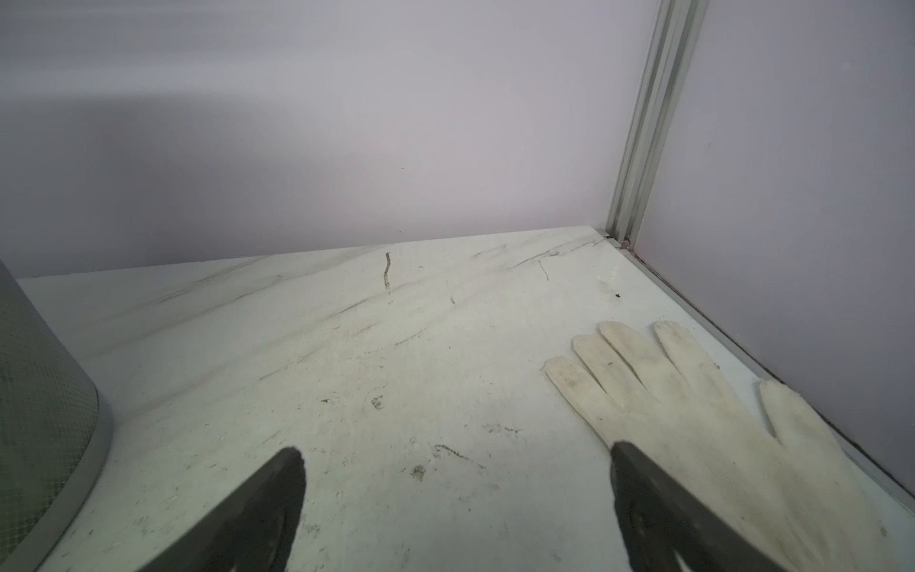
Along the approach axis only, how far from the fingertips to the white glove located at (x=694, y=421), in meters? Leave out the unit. 0.083
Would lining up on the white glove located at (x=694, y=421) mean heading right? yes
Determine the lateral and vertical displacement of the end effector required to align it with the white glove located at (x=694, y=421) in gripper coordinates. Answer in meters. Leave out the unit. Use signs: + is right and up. [0.158, -0.084]
